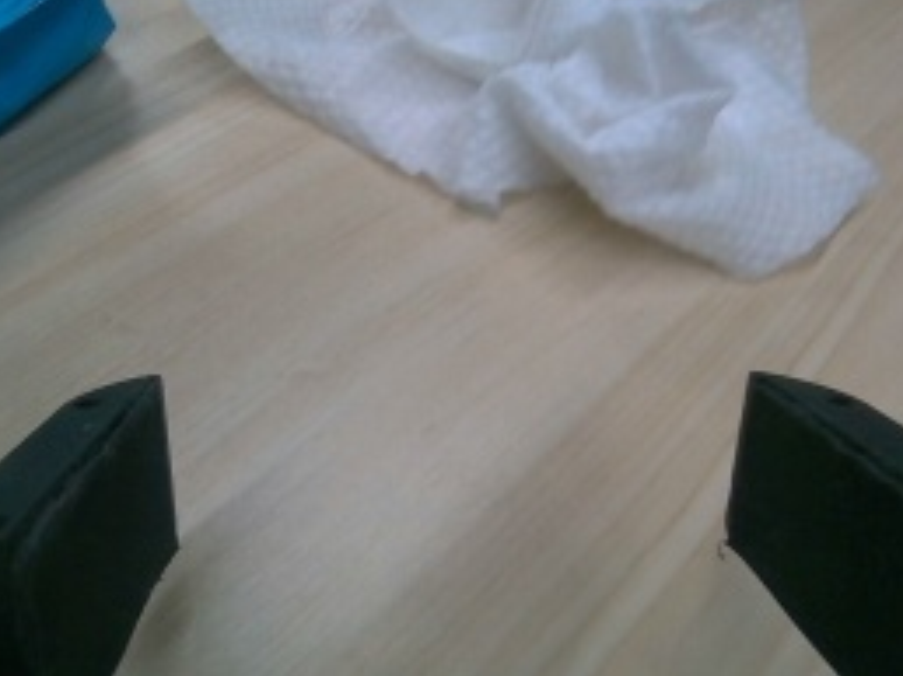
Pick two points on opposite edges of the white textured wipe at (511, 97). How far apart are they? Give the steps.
Physical size ≈ 12.9 cm
Endpoints: (251, 73), (819, 126)
Apparent size = √((819 − 251)² + (126 − 73)²) = 570 px
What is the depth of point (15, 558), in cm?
6.1
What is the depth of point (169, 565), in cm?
11.5
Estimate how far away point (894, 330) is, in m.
0.15
